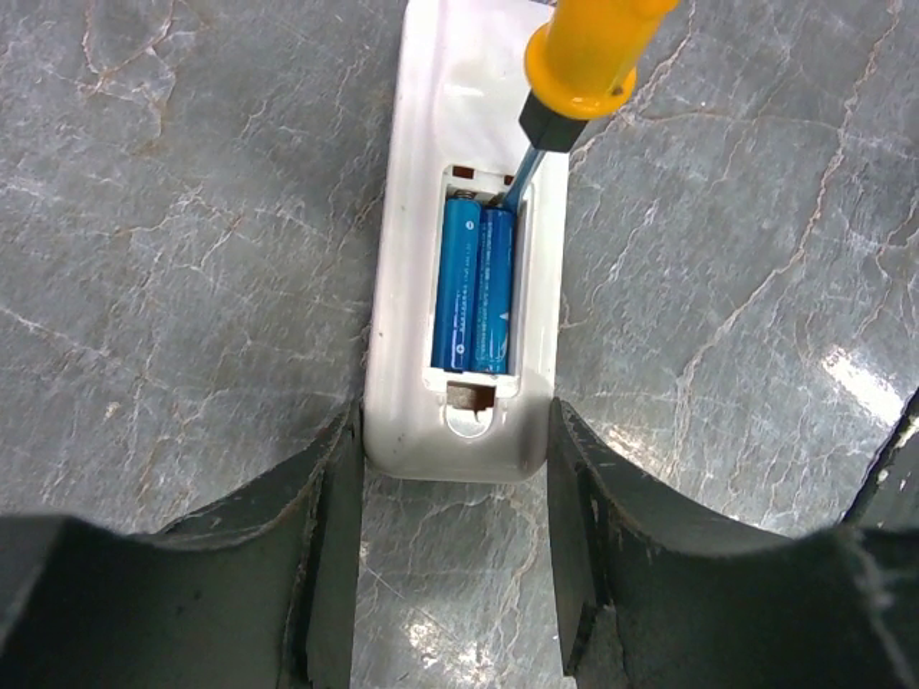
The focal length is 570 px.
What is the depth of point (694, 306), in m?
0.17
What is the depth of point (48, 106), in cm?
14.2
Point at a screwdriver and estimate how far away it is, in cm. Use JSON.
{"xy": [582, 56], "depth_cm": 8.5}
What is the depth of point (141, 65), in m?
0.15
